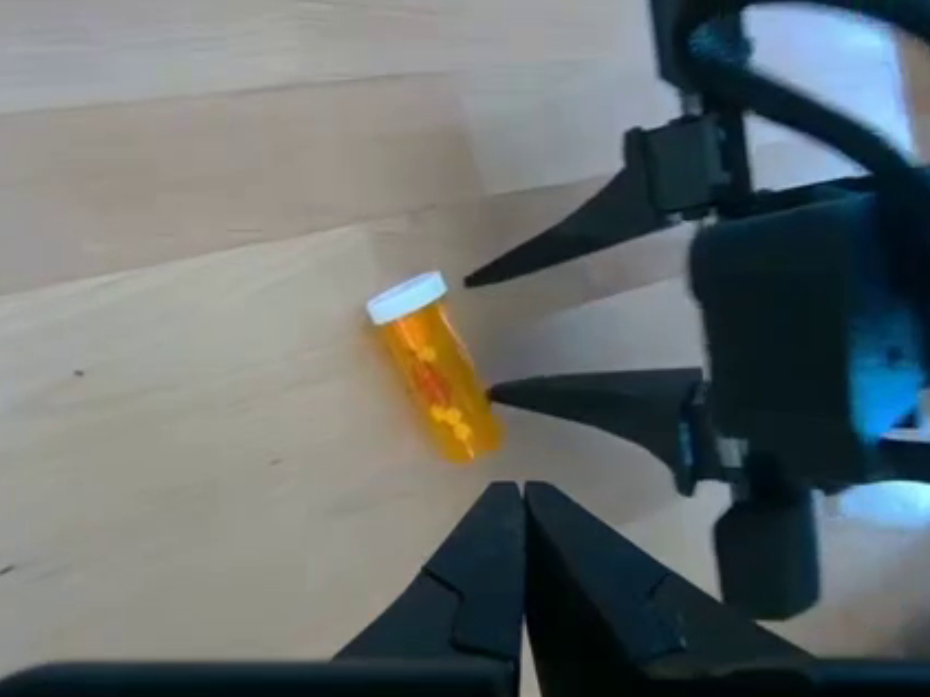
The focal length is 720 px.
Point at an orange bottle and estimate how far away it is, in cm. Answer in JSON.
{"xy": [441, 393], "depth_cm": 24.7}
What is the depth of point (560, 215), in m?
0.283
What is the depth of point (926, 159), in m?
0.387
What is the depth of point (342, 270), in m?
0.237
